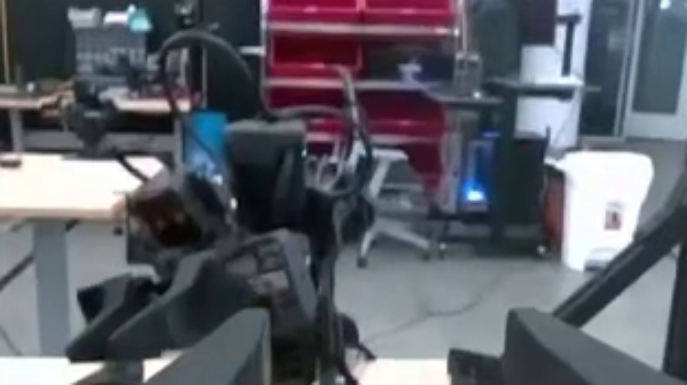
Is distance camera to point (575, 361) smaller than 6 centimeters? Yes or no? No
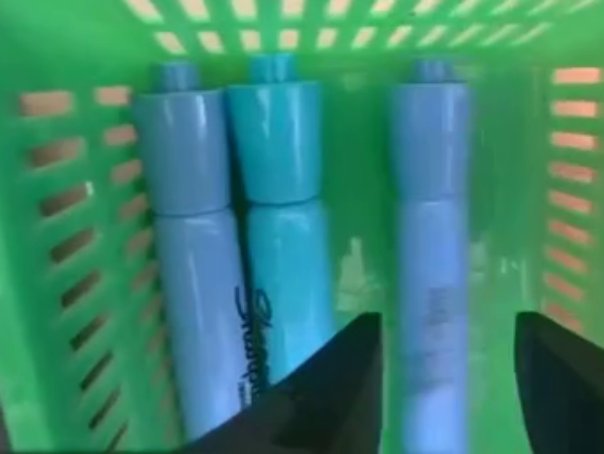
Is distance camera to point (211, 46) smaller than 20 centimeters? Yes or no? Yes
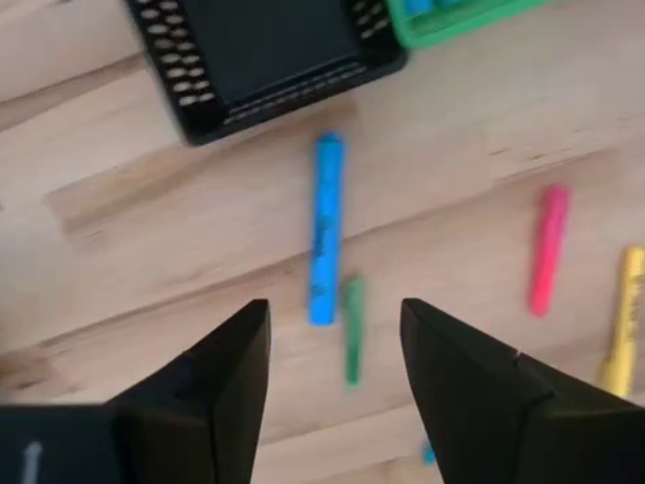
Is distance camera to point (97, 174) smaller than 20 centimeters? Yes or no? No
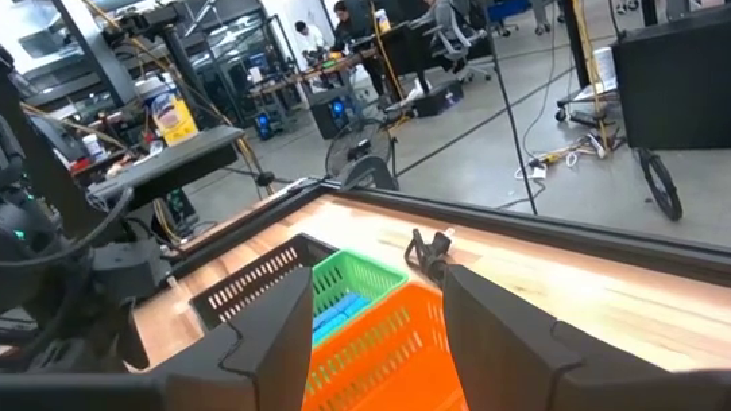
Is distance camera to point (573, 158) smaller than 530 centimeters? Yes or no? Yes
